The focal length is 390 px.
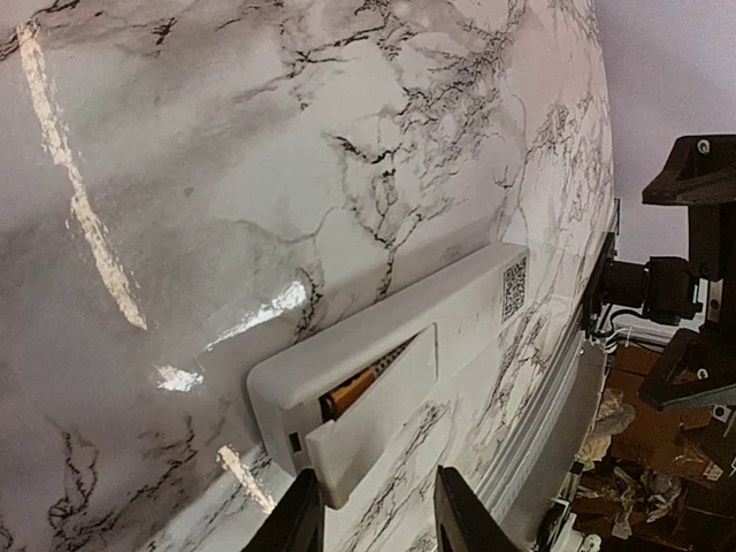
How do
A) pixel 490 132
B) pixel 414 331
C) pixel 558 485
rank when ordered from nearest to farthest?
pixel 414 331
pixel 490 132
pixel 558 485

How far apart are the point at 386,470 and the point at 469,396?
7.1cm

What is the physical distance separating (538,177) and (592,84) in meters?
0.271

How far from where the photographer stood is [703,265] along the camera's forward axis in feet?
0.481

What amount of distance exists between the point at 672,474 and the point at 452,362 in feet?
10.819

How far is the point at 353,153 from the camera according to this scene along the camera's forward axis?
4.58 inches

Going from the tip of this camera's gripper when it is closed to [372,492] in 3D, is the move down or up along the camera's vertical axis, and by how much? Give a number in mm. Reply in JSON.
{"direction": "down", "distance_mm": 37}

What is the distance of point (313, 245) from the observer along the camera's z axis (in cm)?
11.0

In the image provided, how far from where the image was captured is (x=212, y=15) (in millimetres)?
73

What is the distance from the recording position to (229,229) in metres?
0.089

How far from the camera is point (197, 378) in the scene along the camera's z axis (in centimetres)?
8.8

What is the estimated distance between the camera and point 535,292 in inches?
10.54

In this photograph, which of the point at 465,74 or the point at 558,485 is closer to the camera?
the point at 465,74

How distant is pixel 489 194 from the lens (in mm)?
190

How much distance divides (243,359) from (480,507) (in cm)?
6.9

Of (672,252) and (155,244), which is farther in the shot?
(672,252)

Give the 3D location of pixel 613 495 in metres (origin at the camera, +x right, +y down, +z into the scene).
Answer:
(1.984, 1.754, 2.488)

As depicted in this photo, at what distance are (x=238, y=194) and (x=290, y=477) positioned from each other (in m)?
0.090

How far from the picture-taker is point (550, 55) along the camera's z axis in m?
0.251

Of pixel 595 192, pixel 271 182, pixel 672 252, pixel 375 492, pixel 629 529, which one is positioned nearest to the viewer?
pixel 271 182

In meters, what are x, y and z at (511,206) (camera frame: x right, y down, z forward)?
(0.078, -0.045, 0.212)

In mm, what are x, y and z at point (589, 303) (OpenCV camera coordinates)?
(260, 23, 423)

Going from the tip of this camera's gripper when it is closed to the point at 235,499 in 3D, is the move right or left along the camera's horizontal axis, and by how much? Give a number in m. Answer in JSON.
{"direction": "left", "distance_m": 0.043}

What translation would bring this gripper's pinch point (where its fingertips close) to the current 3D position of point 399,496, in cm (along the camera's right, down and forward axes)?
(1.1, 5.0, 7.7)

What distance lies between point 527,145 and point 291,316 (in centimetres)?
19.3

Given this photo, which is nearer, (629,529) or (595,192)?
(595,192)

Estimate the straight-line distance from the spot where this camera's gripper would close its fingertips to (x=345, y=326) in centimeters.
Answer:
4.7
